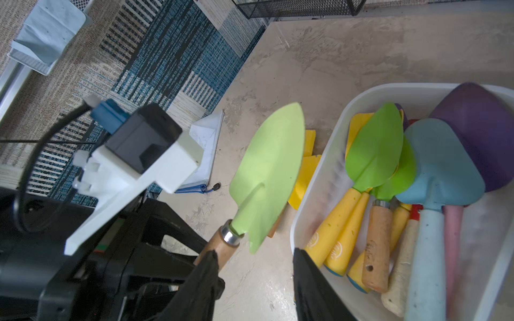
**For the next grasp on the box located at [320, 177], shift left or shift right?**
right

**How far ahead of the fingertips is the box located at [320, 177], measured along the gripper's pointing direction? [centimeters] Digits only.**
14.8

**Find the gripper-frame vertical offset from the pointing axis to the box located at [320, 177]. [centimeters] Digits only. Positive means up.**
-4.4

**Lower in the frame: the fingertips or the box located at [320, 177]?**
the fingertips

